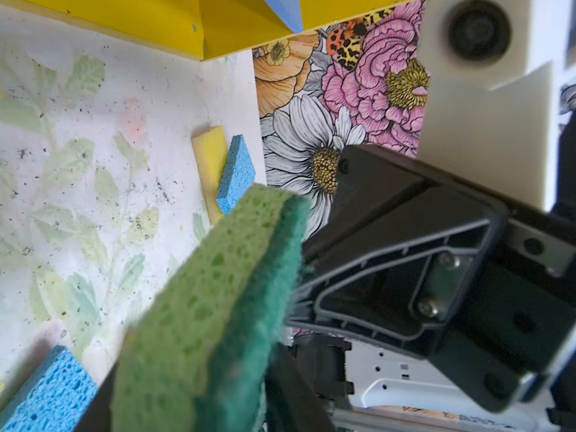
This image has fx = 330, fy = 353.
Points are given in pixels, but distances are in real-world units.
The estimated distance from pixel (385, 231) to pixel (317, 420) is 3 inches.
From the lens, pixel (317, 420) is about 3 inches away.
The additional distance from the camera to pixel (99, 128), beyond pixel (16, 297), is 3 inches.
